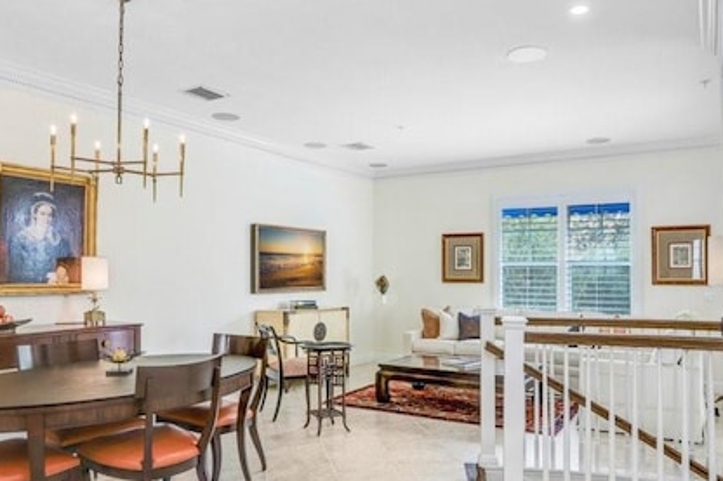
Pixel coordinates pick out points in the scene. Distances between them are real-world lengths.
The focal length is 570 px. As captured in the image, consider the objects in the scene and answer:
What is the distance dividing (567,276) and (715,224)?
5.72ft

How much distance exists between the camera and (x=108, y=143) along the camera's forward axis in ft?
16.7

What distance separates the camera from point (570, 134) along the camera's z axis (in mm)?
6362

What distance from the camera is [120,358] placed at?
316 centimetres

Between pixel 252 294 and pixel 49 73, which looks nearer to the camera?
pixel 49 73

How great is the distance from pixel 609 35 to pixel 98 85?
3884mm

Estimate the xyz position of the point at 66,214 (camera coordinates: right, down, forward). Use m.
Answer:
(-2.35, -0.20, 4.73)

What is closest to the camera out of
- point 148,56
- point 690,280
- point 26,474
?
point 26,474

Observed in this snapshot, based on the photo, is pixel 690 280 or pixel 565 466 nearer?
pixel 565 466

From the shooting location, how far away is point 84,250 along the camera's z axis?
15.9 feet

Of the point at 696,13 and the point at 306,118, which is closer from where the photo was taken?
the point at 696,13

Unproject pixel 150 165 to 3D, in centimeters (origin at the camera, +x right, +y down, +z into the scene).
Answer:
(-193, -68, 542)

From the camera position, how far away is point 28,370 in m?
3.24

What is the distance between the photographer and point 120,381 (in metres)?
2.88

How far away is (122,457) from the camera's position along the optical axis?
2697 millimetres

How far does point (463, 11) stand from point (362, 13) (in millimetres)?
593

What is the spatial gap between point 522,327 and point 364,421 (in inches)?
104

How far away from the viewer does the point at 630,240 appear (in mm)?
6908

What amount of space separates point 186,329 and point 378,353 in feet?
11.6

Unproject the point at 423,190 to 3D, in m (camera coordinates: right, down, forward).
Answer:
(0.91, -0.72, 8.37)

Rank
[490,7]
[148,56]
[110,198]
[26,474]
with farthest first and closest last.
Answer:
[110,198] > [148,56] > [490,7] > [26,474]

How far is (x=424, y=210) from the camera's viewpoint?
833cm

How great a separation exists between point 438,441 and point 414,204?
460cm
